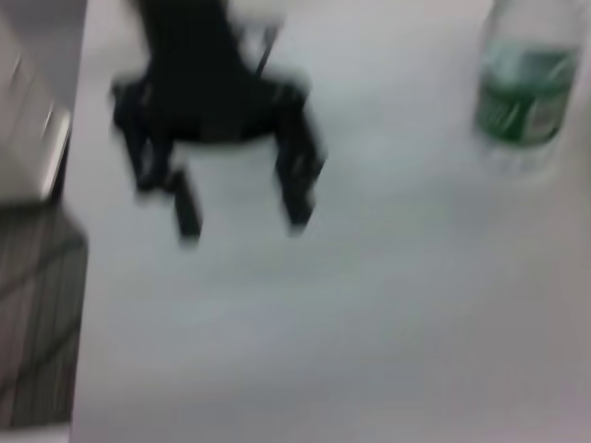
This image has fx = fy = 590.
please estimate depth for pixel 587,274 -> About 0.373 metres.
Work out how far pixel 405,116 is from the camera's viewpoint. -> About 0.479 metres.
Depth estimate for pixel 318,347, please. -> About 0.365 metres.
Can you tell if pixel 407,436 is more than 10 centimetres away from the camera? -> Yep.
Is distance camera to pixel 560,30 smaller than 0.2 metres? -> Nope.
